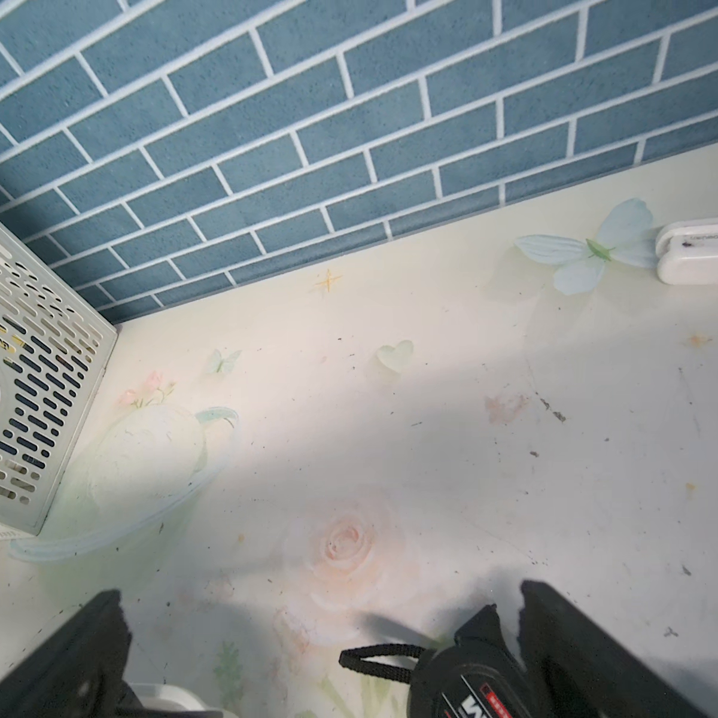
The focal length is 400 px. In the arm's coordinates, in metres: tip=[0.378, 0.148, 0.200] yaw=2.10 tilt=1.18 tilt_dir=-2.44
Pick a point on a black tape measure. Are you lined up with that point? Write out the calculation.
Black tape measure: pixel (471, 684)
Spot straight below the gripper: (426, 668)
Gap right in the picture: about 0.020 m
Gap up in the picture: about -0.007 m
Picture right, in the arm's axes = (cos(yaw), sin(yaw)) = (cos(2.10), sin(2.10)) = (-0.505, 0.863)
Picture up, in the arm's axes = (-sin(yaw), cos(yaw)) = (-0.863, -0.505)
Move = gap right * picture right + gap up * picture up = 0.020 * (-0.505, 0.863) + (-0.007) * (-0.863, -0.505) = (-0.004, 0.021) m
Goal = tip + move = (0.378, 0.148) + (-0.004, 0.021) = (0.374, 0.169) m
Distance to move = sqrt((-0.004)^2 + 0.021^2) = 0.021 m
Lined up (within 0.02 m)? 0.021 >= 0.02, so no
